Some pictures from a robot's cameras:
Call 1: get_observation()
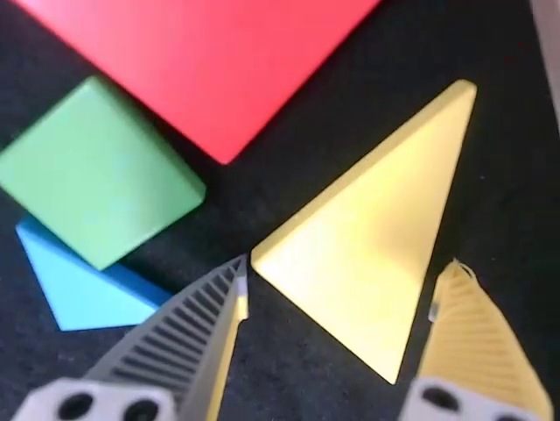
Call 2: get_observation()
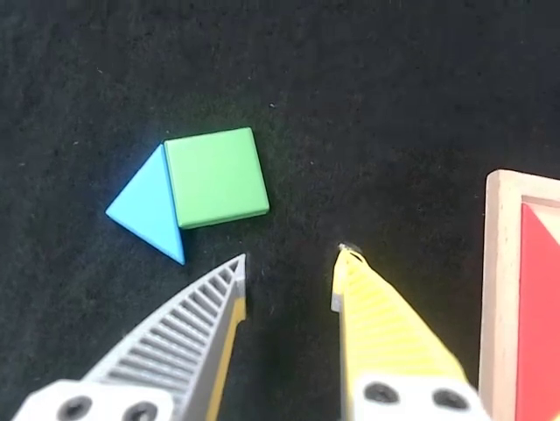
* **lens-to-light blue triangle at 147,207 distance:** 14.8 centimetres.
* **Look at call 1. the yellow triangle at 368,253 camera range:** 11.7 centimetres.
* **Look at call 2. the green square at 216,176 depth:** 15.3 centimetres.
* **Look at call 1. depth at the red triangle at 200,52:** 8.7 centimetres.
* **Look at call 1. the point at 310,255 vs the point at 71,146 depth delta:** 2.4 centimetres.
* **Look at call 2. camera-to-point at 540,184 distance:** 17.1 centimetres.
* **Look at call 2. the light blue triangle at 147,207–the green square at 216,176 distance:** 2.8 centimetres.
